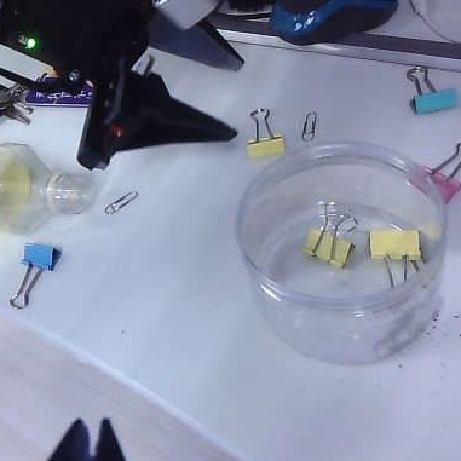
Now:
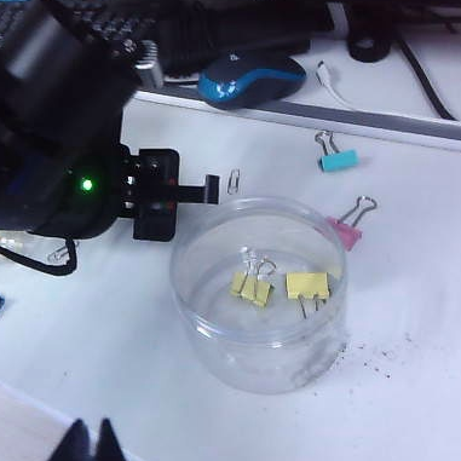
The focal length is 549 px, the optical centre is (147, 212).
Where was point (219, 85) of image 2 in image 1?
[295, 16]
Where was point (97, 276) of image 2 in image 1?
[159, 229]
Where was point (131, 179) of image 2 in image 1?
moved
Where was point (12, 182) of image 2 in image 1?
moved
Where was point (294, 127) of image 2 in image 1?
[382, 63]
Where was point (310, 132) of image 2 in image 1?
[401, 68]
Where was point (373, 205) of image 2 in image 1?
out of view
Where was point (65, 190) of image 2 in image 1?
moved
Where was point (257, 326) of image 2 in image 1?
[333, 288]
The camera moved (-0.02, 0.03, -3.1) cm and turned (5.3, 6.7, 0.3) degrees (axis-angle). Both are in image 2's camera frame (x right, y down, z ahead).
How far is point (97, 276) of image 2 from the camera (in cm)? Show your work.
In image 1: (159, 229)
Lens distortion: small
Corrected for the turn = (159, 229) rotated by (-5.3, -6.7, -0.3) degrees = (95, 280)
Disparity in y = 280 − 276 = 4 px, too small to triangulate
Estimated depth ≈ 41.2 cm
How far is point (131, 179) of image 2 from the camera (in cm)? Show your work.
In image 1: it moved, so can't triangulate
Estimated depth ≈ 33.9 cm
